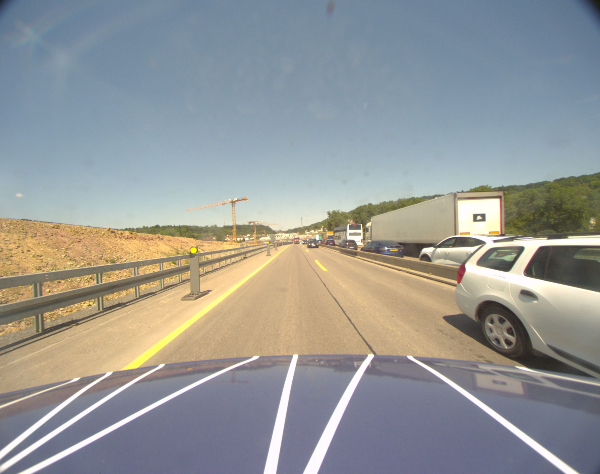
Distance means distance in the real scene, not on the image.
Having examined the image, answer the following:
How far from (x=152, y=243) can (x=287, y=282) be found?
55.3 feet

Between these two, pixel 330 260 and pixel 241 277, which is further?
pixel 330 260

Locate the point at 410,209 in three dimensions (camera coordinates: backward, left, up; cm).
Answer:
(-1700, -834, 206)

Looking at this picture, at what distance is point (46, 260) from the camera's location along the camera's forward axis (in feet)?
33.1

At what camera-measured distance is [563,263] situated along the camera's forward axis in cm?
263

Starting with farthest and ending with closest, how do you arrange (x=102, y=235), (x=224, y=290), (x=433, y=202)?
1. (x=102, y=235)
2. (x=433, y=202)
3. (x=224, y=290)

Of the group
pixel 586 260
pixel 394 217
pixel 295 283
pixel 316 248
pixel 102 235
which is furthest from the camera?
pixel 316 248

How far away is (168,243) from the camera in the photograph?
22.2 meters

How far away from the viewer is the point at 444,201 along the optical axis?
43.2ft

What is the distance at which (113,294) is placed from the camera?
18.1ft

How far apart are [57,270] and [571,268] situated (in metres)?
16.1

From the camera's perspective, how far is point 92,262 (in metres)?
12.0

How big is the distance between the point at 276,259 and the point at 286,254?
6133 mm

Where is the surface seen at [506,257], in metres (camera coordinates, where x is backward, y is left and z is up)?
(-2.93, -2.69, -0.27)

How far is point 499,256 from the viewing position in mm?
3034

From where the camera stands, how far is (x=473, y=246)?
3.62m

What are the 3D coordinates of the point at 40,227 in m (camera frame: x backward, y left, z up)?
(-12.06, 14.37, 0.48)

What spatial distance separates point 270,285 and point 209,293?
88.1 inches

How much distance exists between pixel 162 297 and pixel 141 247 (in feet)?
43.0

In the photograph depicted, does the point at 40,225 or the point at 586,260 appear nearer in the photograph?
the point at 586,260

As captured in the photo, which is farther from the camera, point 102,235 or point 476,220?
point 102,235

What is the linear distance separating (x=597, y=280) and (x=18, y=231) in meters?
19.4

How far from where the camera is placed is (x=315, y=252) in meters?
27.3
